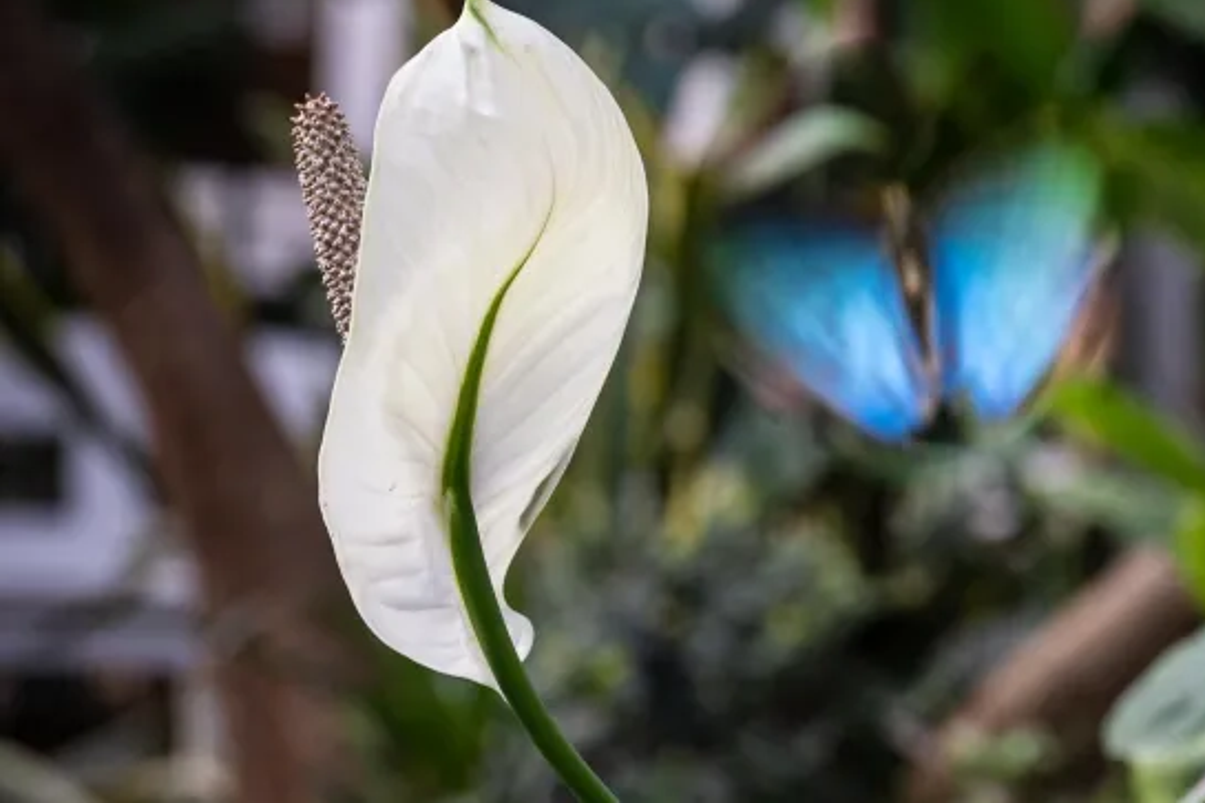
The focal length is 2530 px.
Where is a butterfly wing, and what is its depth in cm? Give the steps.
Location: (1013, 275)
Endpoints: (973, 414), (1049, 147)
Apparent size = sqrt((1049 - 973)^2 + (414 - 147)^2) = 278 px
Actual size ≈ 8.4 cm
Depth = focal length * actual size / apparent size = 2530 * 8.4 / 278 = 76.4 cm
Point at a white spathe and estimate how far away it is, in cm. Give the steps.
Location: (432, 295)
Endpoints: (405, 653), (531, 23)
Apparent size = sqrt((531 - 405)^2 + (653 - 23)^2) = 642 px
Actual size ≈ 11.7 cm
Depth = focal length * actual size / apparent size = 2530 * 11.7 / 642 = 46.1 cm
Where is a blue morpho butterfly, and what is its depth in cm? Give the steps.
Location: (927, 295)
Endpoints: (741, 335), (1104, 255)
Apparent size = sqrt((1104 - 741)^2 + (335 - 255)^2) = 372 px
Actual size ≈ 11.3 cm
Depth = focal length * actual size / apparent size = 2530 * 11.3 / 372 = 76.9 cm
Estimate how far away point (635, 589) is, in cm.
107.6
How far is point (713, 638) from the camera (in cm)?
106.4
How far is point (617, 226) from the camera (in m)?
0.466
